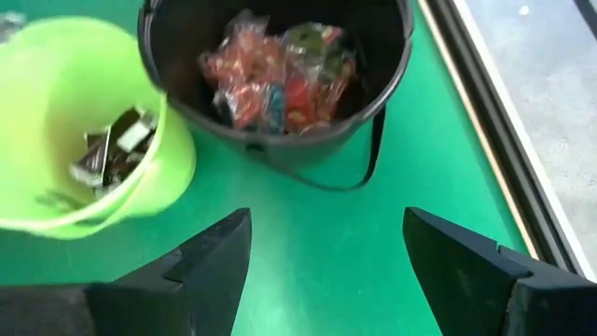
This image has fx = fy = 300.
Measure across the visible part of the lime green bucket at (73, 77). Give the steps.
Physical span ≈ 14.5 cm
Edge pixels: (97, 20), (97, 230)
Span in pixels = 230 - 20 = 210 px
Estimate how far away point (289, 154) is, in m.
0.193
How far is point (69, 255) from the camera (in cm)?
28.5
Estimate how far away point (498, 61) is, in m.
1.337
